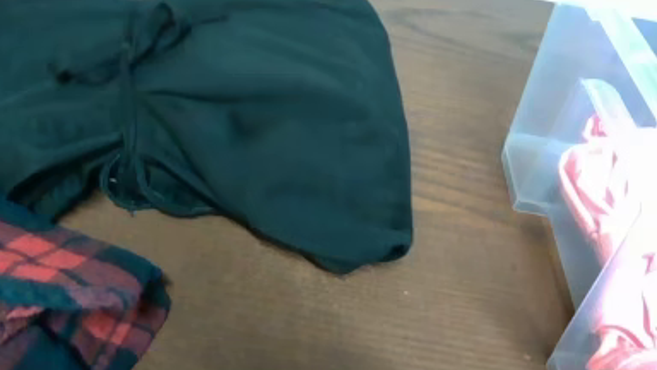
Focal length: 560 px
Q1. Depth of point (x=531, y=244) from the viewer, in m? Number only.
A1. 0.328

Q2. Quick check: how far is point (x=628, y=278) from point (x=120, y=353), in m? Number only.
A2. 0.203

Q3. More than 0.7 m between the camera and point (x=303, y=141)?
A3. No

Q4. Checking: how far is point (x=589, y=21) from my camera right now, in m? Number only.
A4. 0.261

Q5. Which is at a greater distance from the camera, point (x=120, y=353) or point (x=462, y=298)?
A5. point (x=462, y=298)

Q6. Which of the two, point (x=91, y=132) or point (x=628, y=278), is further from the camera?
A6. point (x=91, y=132)

